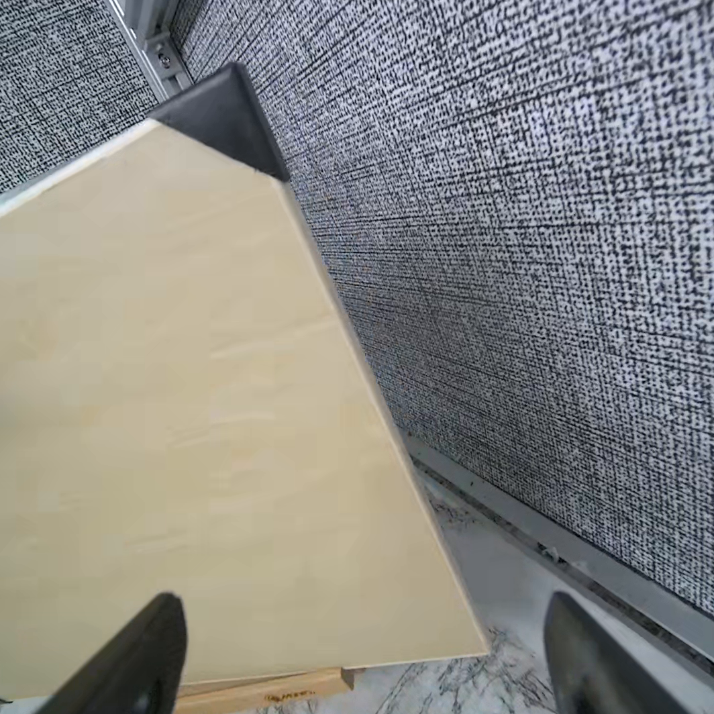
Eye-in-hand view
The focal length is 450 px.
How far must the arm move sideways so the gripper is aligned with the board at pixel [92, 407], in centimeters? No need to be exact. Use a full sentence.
The off-center distance of the board at pixel [92, 407] from the gripper centerline is 10 centimeters left.
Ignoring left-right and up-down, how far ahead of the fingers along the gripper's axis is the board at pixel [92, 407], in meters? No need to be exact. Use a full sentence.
The approach depth from the fingertips to the board at pixel [92, 407] is about 0.08 meters.
